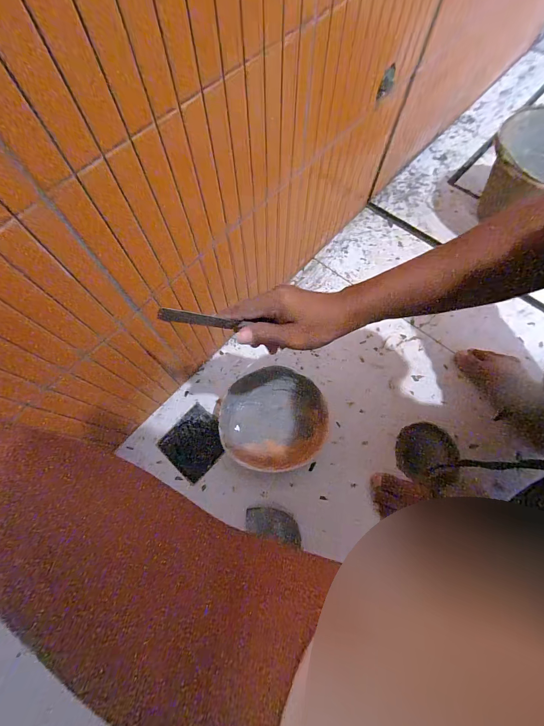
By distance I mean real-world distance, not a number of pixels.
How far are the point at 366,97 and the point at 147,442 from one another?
770 mm

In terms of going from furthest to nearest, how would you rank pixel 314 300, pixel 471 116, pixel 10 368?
pixel 471 116, pixel 10 368, pixel 314 300

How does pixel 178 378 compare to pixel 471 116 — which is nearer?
pixel 178 378

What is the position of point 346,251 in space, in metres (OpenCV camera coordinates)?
(0.181, -0.270, 0.744)

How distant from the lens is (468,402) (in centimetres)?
58.5

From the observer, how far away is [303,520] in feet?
1.698

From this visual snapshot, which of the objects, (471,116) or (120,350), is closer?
(120,350)

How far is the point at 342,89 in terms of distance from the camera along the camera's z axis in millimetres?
548

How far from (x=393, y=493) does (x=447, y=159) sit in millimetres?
907

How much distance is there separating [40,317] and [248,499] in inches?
18.59

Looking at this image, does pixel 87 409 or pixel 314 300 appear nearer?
pixel 314 300

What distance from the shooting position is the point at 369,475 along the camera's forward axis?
0.549m

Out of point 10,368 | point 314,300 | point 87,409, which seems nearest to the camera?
point 314,300

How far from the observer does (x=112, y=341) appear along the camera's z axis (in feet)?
1.900

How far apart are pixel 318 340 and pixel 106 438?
0.457 metres

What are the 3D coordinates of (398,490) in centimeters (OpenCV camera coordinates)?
(21.9, 22.2, 53.4)

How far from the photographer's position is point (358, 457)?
56.4 cm

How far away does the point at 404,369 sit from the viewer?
63.0 centimetres

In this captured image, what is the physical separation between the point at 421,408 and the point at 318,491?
0.255 metres

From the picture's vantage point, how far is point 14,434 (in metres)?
0.486

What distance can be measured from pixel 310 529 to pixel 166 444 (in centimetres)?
29.8

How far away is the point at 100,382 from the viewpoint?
1.877ft

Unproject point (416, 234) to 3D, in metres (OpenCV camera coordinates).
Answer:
(0.355, -0.316, 0.758)
